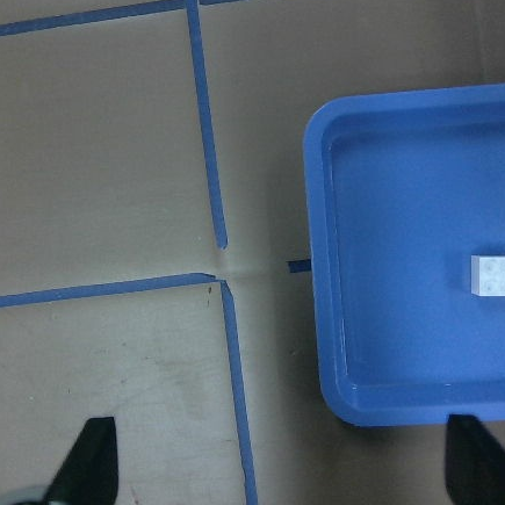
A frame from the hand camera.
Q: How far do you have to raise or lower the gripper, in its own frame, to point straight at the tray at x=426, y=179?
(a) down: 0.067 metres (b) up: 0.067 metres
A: (b) up: 0.067 metres
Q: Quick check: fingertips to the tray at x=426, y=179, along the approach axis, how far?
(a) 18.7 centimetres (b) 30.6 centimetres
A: (b) 30.6 centimetres
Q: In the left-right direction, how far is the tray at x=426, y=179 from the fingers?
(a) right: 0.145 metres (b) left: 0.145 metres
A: (a) right: 0.145 metres
